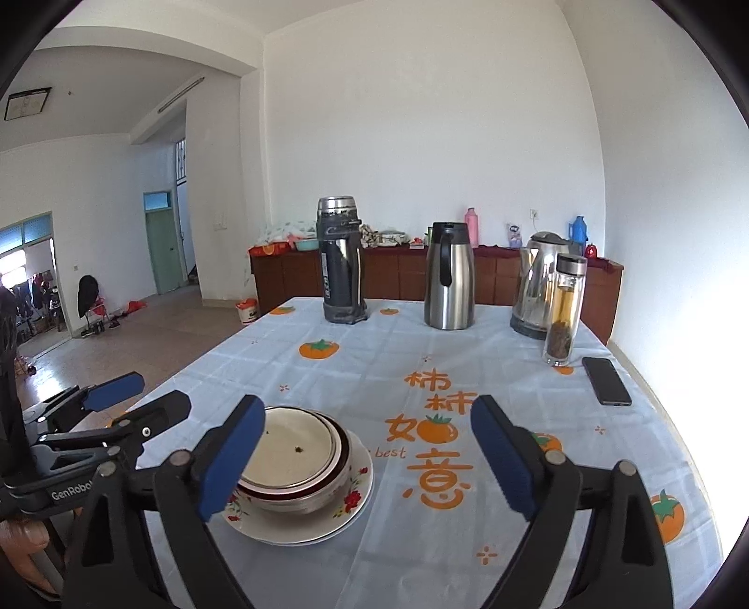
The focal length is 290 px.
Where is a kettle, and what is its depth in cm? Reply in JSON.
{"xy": [451, 267], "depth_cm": 61.7}
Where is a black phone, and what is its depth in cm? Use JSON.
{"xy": [609, 377], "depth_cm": 39.4}
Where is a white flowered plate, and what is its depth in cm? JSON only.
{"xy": [269, 527], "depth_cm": 20.1}
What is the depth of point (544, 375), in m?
0.45
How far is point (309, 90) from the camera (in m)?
2.34
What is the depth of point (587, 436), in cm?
29.5
